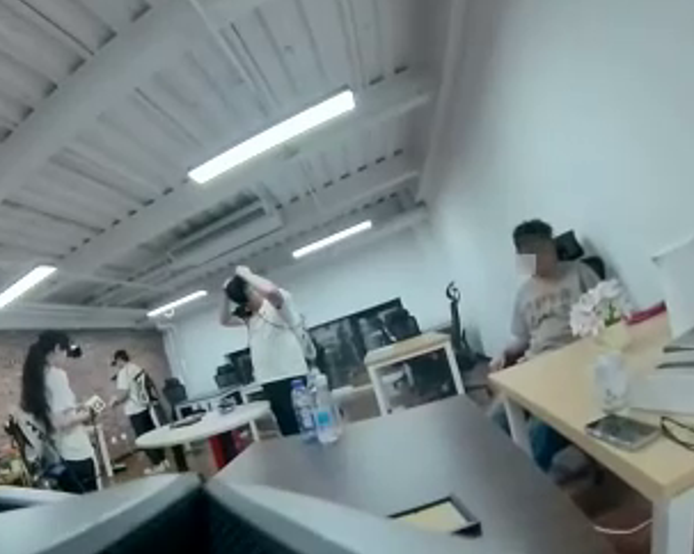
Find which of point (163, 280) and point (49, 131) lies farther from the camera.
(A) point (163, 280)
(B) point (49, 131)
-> (A)
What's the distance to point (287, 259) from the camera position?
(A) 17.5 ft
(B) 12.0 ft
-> (A)
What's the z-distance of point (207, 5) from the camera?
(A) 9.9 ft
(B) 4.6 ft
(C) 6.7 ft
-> (B)
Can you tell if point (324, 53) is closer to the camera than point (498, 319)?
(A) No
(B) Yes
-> (B)
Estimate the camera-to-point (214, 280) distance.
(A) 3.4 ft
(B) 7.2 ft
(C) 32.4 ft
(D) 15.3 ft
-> (D)
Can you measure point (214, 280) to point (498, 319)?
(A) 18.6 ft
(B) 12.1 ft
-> (B)
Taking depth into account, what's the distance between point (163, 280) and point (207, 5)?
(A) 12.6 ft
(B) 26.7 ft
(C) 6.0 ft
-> (A)
